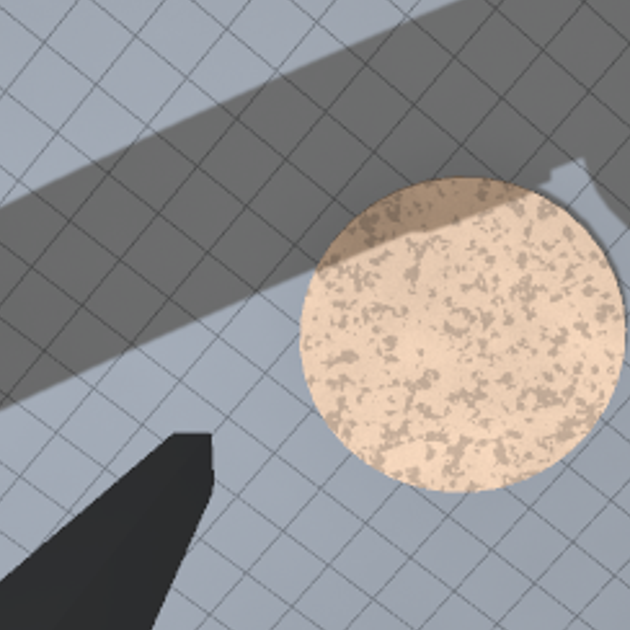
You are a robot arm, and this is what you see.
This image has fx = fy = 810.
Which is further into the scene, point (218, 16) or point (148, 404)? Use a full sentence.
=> Of point (218, 16) and point (148, 404), the camera is farther from point (148, 404).
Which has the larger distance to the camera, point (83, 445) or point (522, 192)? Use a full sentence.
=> From the camera's viewpoint, the farther of point (83, 445) and point (522, 192) is point (83, 445).
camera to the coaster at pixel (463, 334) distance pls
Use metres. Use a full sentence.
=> The distance from the camera to the coaster at pixel (463, 334) comes out to 0.220m.
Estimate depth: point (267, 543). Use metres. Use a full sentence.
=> In this image, the depth of point (267, 543) is roughly 0.250m.
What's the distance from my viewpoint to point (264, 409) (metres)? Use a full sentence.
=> In camera coordinates, point (264, 409) has a depth of 0.238m.
